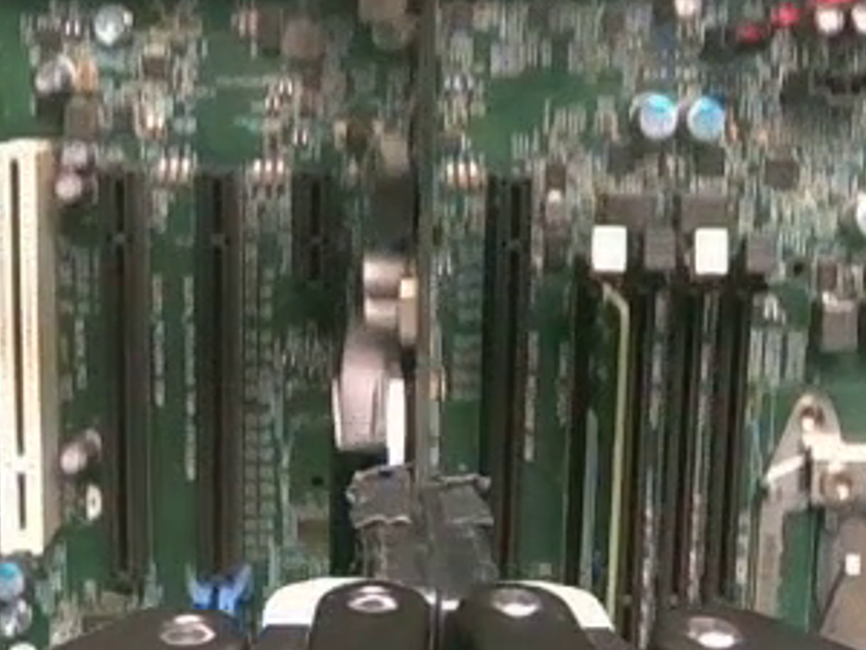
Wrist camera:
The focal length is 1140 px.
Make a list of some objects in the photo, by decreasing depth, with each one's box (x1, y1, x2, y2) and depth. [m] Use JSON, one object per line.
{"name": "black plastic part", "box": [563, 260, 600, 586], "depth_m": 0.241}
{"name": "black plastic part", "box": [193, 170, 245, 575], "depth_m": 0.240}
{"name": "black plastic part", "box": [98, 170, 156, 584], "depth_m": 0.237}
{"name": "black plastic part", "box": [292, 170, 346, 303], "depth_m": 0.237}
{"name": "black plastic part", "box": [479, 176, 534, 569], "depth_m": 0.235}

